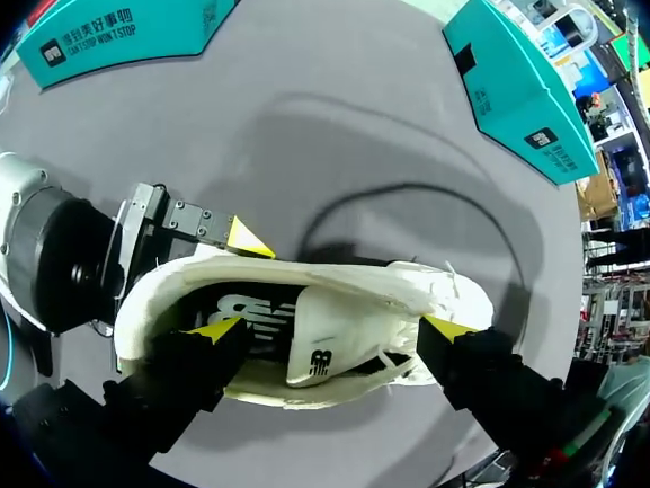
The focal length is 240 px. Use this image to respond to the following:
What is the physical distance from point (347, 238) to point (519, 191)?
1.097ft

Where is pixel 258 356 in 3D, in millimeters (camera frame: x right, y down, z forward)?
(-45, 76, 145)

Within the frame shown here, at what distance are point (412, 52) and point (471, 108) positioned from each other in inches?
5.19

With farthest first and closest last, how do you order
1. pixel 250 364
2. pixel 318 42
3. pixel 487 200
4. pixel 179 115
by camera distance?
pixel 487 200 > pixel 318 42 > pixel 179 115 > pixel 250 364

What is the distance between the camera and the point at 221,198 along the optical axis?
0.605 ft

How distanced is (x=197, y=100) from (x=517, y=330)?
0.53 metres

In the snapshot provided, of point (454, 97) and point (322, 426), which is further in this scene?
point (454, 97)

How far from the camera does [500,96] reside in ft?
0.74

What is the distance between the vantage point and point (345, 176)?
215 mm

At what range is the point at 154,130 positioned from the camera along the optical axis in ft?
0.56

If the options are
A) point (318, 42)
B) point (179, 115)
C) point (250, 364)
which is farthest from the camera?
point (318, 42)

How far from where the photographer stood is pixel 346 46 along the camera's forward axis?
236 mm

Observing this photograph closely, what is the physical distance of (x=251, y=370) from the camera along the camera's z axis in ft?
0.42

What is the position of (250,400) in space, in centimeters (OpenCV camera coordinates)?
(-3.9, 8.1, 9.9)

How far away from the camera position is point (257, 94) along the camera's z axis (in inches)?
7.87

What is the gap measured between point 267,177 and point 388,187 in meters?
0.12

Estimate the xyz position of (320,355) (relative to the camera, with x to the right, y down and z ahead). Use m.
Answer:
(-0.003, 0.057, 0.112)

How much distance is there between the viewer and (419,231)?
23.1 centimetres

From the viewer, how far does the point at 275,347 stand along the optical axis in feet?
0.49

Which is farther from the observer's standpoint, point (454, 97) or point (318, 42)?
point (454, 97)

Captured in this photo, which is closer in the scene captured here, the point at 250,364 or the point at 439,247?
the point at 250,364

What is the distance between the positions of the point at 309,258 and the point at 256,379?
108 mm

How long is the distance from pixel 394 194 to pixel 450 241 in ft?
0.28
